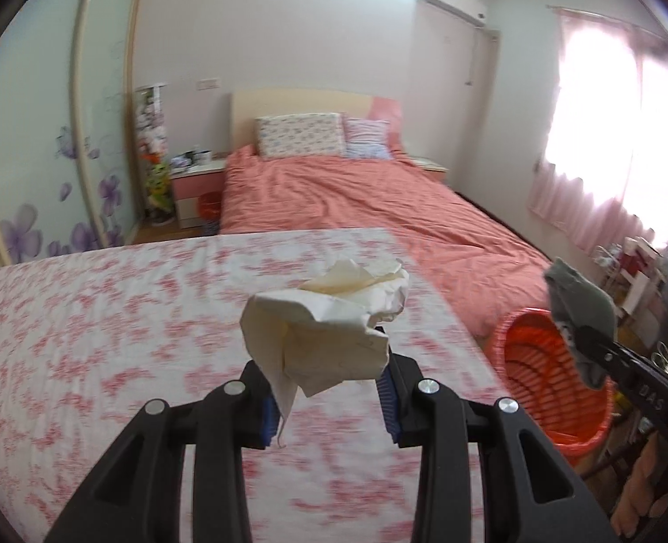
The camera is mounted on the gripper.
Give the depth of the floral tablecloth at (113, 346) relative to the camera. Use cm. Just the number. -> 24.6
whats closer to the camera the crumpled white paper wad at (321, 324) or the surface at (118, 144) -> crumpled white paper wad at (321, 324)
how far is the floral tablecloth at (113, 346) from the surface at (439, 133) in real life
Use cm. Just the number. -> 309.0
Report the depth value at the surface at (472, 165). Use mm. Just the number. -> 2720
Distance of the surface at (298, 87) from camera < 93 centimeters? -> No.
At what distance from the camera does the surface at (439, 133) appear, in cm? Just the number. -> 250.0
